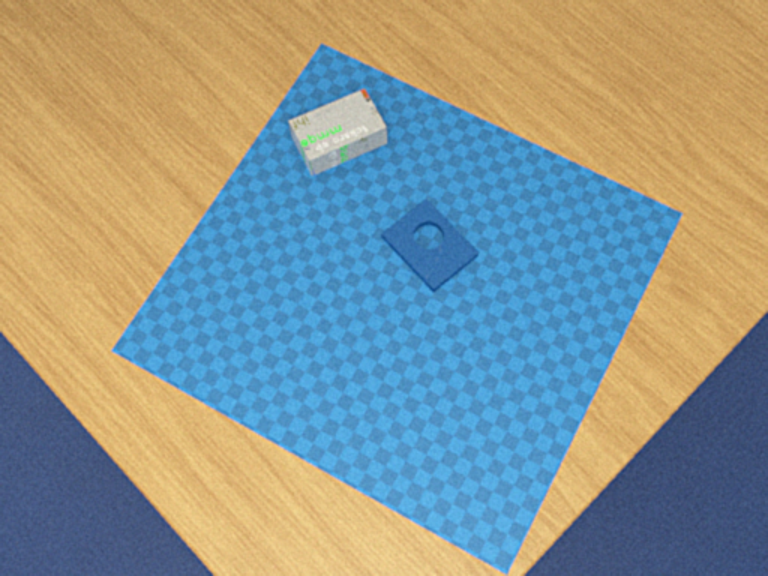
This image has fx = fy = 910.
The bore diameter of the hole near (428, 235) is 0.026 meters.
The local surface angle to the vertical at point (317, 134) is 90°.
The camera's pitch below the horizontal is 70°.
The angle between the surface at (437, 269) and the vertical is 90°.
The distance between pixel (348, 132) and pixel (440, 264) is 0.142 meters.
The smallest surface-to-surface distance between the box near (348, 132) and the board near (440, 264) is 0.068 meters.
